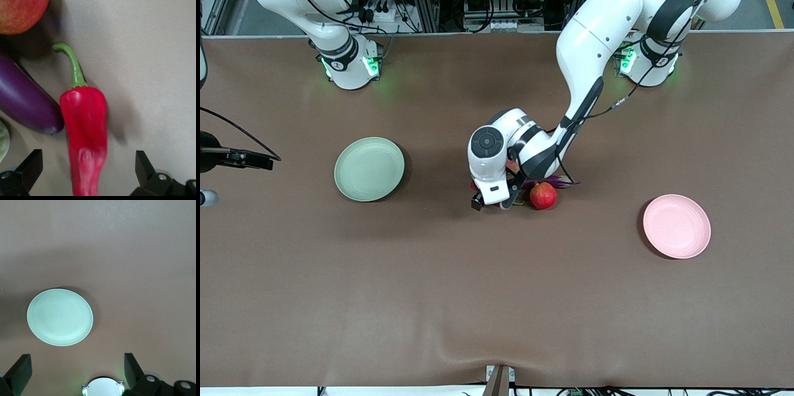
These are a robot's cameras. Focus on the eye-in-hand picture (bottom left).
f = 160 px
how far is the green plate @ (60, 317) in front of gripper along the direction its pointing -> 15.3 inches
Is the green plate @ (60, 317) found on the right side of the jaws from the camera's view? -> nope
